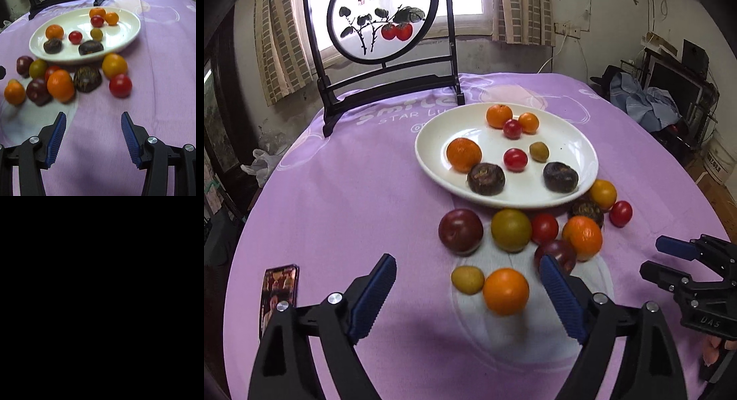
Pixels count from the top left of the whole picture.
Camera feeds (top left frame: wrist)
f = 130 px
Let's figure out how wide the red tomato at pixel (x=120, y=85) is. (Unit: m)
Just about 0.030 m.
